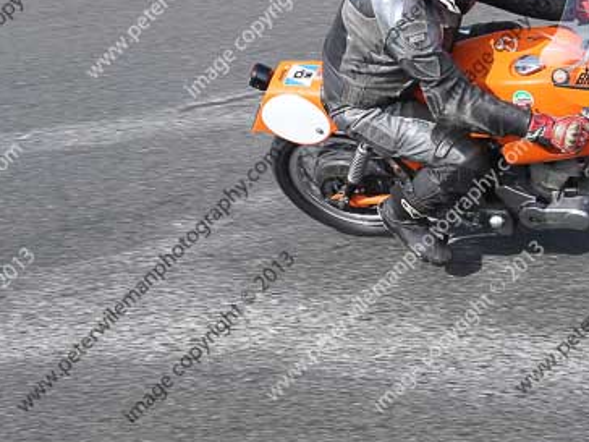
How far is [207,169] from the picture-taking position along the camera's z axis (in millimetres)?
8218

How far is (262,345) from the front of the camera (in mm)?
6493

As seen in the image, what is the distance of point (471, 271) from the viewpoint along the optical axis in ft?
22.2

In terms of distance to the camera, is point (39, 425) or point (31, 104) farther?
point (31, 104)

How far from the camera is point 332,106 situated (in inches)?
264

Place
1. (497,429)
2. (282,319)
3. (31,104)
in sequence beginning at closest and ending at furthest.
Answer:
1. (497,429)
2. (282,319)
3. (31,104)

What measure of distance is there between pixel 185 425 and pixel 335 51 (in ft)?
6.73

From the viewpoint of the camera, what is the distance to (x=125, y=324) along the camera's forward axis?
688 cm

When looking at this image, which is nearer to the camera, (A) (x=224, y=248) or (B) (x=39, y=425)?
(B) (x=39, y=425)

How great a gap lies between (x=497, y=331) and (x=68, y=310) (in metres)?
2.37

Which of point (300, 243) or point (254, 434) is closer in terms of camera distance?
point (254, 434)

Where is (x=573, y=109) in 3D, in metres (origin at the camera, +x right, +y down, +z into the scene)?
(1.36, -0.54, 6.09)

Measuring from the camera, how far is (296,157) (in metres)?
7.17

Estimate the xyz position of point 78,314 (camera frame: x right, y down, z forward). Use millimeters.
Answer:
(-1156, 501, 7018)

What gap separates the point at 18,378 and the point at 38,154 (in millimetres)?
2614

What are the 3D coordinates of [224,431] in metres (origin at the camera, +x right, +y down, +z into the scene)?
(-0.32, 0.96, 5.94)

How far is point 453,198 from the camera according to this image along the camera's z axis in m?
6.55

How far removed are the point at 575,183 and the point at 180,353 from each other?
7.14ft

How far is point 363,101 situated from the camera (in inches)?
259

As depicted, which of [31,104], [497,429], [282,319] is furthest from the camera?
[31,104]

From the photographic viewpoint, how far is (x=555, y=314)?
20.6 feet

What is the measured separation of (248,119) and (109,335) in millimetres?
2430

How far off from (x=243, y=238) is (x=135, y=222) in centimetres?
76
